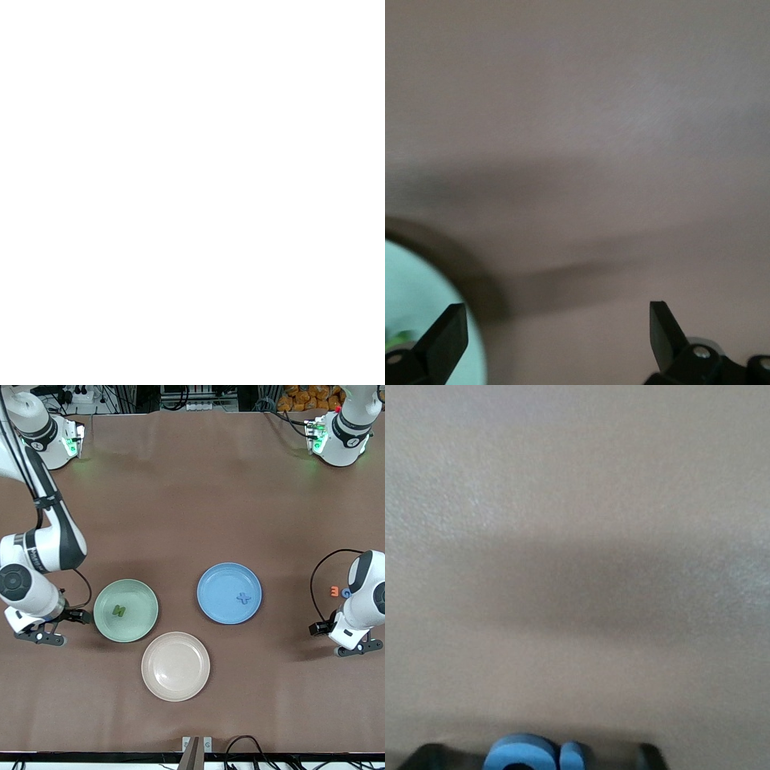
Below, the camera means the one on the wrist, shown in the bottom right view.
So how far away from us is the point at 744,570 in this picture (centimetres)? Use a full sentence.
The point at 744,570 is at a depth of 14.4 centimetres.

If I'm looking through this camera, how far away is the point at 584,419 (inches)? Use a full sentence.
From the viewpoint of this photo, the point at 584,419 is 5.4 inches away.

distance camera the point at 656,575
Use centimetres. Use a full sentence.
The distance between the lens and the point at 656,575 is 14.3 centimetres.

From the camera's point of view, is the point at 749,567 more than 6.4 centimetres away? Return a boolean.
true

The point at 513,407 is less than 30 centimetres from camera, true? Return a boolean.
true

